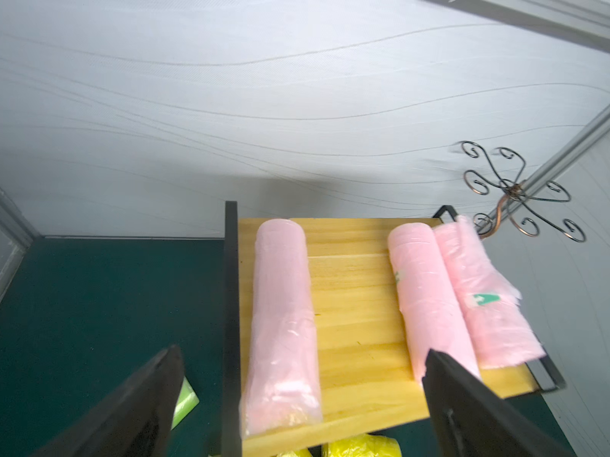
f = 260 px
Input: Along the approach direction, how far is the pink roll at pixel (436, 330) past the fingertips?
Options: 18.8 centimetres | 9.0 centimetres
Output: 9.0 centimetres
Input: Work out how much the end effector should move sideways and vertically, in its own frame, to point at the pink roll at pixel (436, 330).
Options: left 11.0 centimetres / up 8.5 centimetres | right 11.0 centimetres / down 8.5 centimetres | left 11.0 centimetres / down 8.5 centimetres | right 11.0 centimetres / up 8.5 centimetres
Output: right 11.0 centimetres / down 8.5 centimetres
